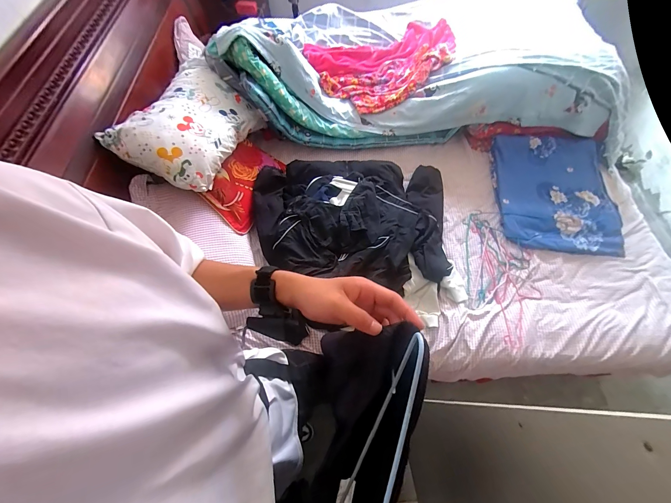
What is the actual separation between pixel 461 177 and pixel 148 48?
63.68 inches

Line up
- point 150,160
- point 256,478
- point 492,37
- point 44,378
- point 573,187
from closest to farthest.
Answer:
1. point 44,378
2. point 256,478
3. point 150,160
4. point 573,187
5. point 492,37

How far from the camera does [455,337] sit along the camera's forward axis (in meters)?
1.045

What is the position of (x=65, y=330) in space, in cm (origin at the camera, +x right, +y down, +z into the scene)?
(-16.4, 4.8, 17.1)

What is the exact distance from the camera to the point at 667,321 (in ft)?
3.552

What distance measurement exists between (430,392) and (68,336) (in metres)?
1.502

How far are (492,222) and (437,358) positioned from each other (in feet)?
2.230

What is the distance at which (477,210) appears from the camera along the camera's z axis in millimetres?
1324

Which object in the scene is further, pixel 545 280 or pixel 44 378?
pixel 545 280

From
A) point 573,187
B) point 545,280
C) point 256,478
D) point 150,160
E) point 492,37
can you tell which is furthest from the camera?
point 492,37

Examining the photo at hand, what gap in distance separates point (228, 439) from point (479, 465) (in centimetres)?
125.0

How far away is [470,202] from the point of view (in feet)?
4.422

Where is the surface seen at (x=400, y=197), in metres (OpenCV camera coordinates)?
(0.297, -0.248, 1.291)

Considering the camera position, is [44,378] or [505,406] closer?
[44,378]

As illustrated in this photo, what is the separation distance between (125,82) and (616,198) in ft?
7.557

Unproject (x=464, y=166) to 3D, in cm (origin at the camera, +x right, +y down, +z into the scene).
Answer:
(66.4, -43.7, 145.2)

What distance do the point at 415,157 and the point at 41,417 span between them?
1555 mm

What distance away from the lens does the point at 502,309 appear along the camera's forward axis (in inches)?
44.08

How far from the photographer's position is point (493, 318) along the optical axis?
1.095 metres

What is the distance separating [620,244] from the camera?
1.229 m

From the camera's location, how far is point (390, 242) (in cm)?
111.7

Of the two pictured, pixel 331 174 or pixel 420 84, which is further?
pixel 420 84

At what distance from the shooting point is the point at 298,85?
126.5 centimetres
